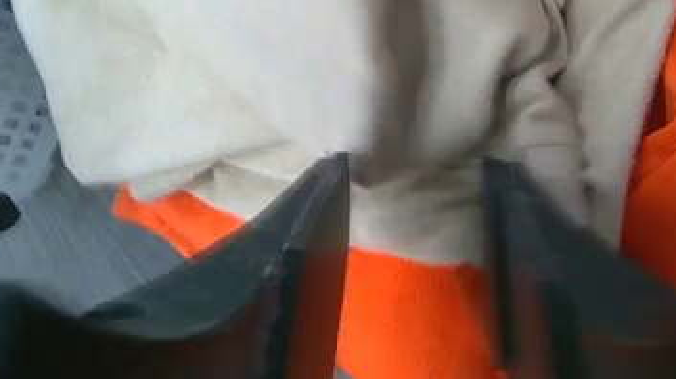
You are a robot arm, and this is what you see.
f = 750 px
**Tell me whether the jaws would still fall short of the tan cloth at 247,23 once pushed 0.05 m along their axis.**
no

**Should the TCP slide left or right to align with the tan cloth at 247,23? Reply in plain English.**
The tan cloth at 247,23 is positioned to the gripper's left.

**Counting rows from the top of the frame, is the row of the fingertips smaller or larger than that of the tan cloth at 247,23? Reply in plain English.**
The row number is larger for the fingertips.

